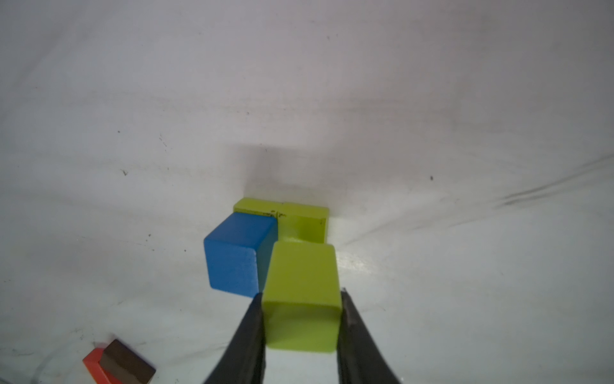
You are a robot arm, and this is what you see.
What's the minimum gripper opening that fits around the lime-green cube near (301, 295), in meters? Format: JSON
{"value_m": 0.029}
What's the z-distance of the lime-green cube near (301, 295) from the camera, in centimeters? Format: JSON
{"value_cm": 8.0}
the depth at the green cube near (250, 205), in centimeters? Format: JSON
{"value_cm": 13.7}
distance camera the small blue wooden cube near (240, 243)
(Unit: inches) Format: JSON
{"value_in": 4.2}
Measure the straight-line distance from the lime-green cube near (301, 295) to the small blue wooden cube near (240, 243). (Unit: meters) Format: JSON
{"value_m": 0.042}
